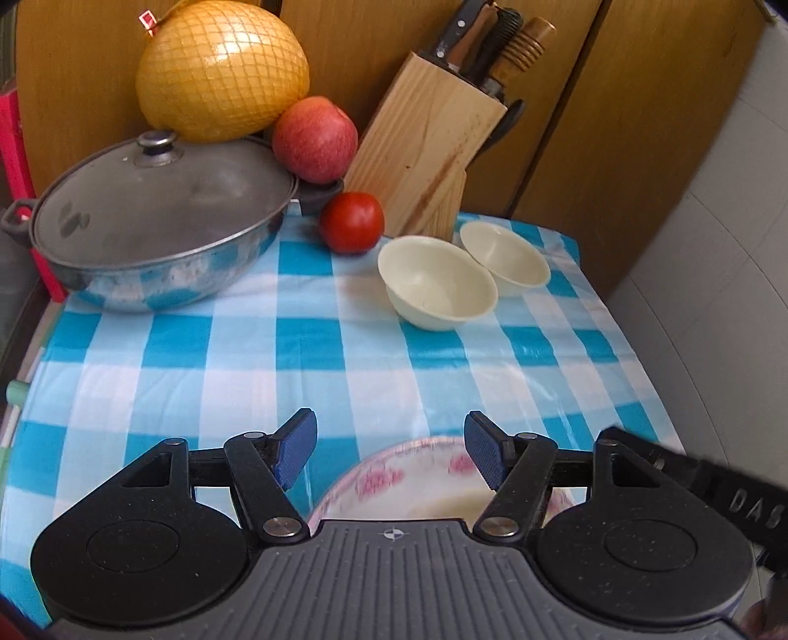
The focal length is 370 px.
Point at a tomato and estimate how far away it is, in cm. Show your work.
Position in the image: (351, 223)
Opposite edges: (318, 220), (384, 227)
Span in pixels = √((384 - 318)² + (227 - 220)²) = 66 px
Actual span ≈ 6.8 cm
Distance from the camera = focal length · actual span / span in pixels = 370 · 6.8 / 66 = 38.1 cm
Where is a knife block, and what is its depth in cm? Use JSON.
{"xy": [424, 163], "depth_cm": 35.6}
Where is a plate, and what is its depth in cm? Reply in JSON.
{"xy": [394, 473], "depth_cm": 19.5}
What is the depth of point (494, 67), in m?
0.276
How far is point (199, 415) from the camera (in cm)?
22.7
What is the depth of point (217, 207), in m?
0.241
